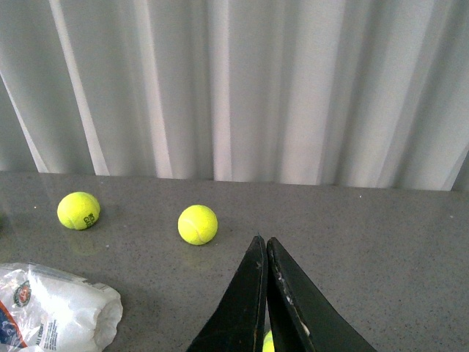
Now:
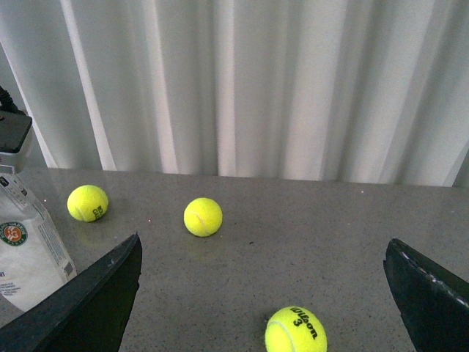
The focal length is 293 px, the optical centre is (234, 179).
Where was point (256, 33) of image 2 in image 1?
[251, 35]
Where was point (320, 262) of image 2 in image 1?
[318, 271]
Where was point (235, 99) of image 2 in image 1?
[231, 102]
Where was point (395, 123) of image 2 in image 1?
[393, 127]
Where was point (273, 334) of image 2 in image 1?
[268, 350]
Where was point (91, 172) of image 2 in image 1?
[83, 177]
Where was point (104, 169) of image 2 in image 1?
[97, 173]
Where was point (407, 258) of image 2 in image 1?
on the gripper
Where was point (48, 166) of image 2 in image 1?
[39, 170]
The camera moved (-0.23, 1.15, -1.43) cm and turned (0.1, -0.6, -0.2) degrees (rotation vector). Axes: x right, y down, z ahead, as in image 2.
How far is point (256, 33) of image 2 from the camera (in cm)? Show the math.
In image 1: (251, 35)
Lens distortion: small
Without the rotation = (251, 35) rotated by (-0.1, 0.6, 0.2) degrees = (255, 36)
Disparity in y = 36 - 33 = 3 px, too small to triangulate
Estimated depth: about 54.4 cm
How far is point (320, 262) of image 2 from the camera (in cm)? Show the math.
In image 1: (318, 271)
Lens distortion: small
Without the rotation = (318, 271) rotated by (-0.1, 0.6, 0.2) degrees = (321, 272)
Disparity in y = 272 - 262 = 10 px
Pixels from centre = 272 - 179 = 93 px
Depth = (focal length * move down - pixels from centre * move ahead) / disparity = (293 * 1.15 - 93 * (-1.43)) / 10 = (336.95 - (-132.99)) / 10 = 469.94 / 10 = 47.0 cm
